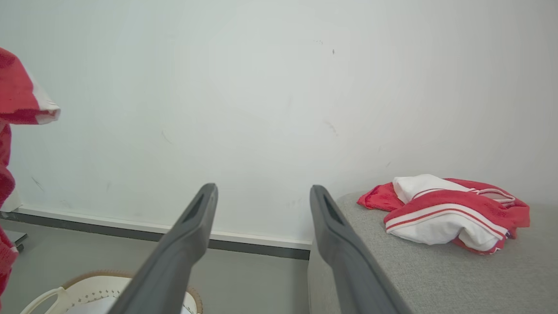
### Please report the distance between the lens and the spot at pixel x=74, y=285. Measure in cm. Leave out the unit.
41.5

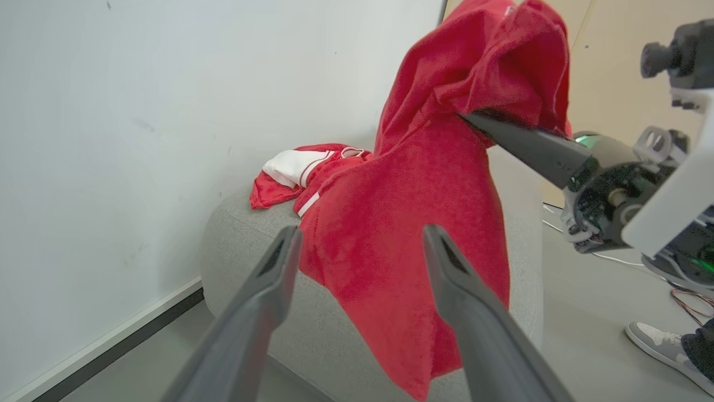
### Please report the distance between the lens and the spot at pixel x=315, y=155. Measure in cm. Leave out the unit.
55.0

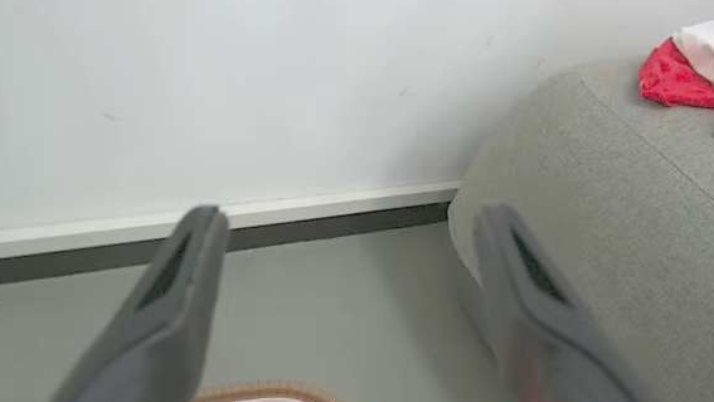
### Please report the distance between the lens and the spot at pixel x=384, y=243. Measure in cm. Leave out the unit.
80.5

